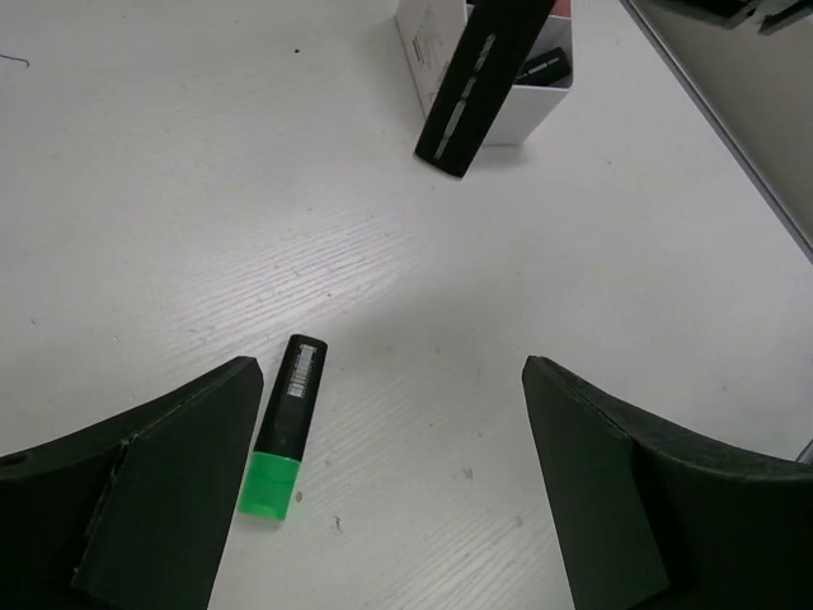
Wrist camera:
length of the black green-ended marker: 10.3 cm
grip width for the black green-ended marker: 2.6 cm
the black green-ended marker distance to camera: 28.3 cm
